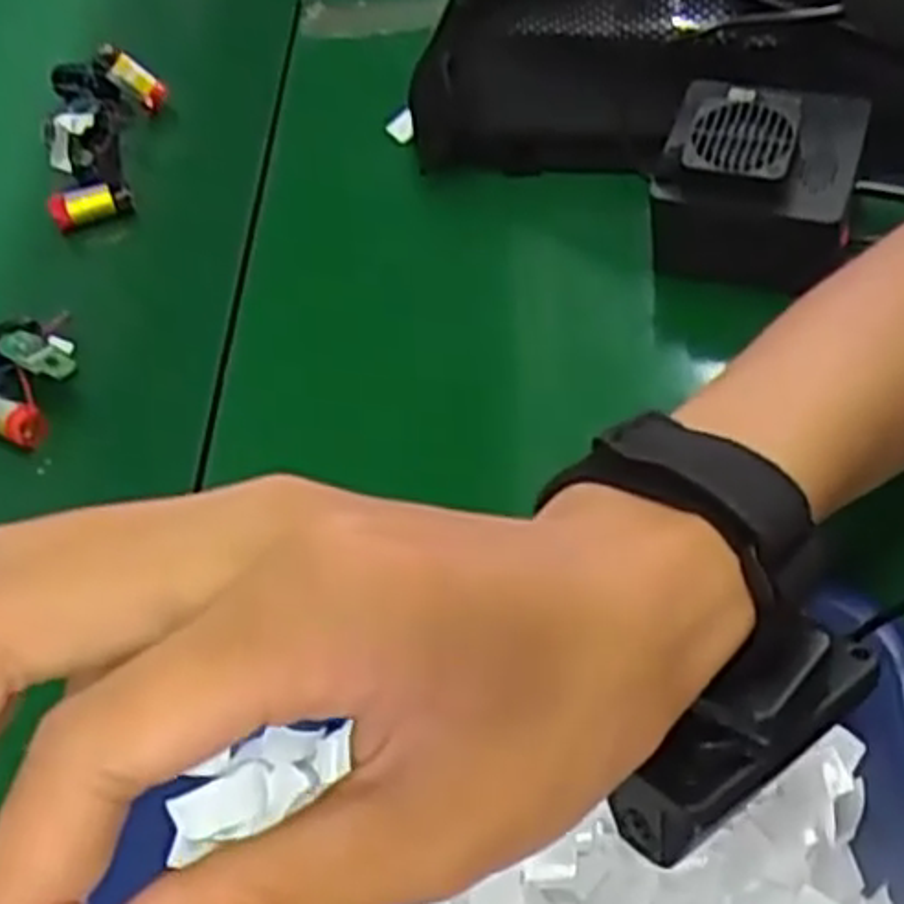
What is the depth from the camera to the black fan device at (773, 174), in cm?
46.3
